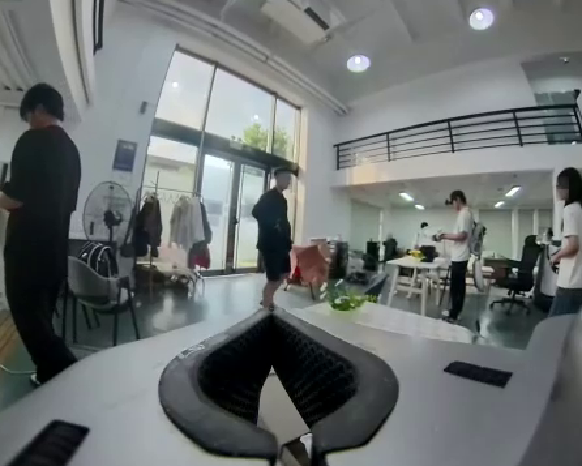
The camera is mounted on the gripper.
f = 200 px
Estimate how far from the lens the spot at (188, 176) is. In meters, please.
Approx. 3.17 m.

How far from the camera would you say the spot at (217, 73) is (meters)?
Approx. 3.26 m.

Pick the nearer of the spot at (148, 227) and the spot at (360, 246).
The spot at (148, 227).

Range to the spot at (174, 272) (meters)?
Approx. 2.67 m.

What distance separates the spot at (166, 320) from the camera (meters)?
Approx. 1.86 m.

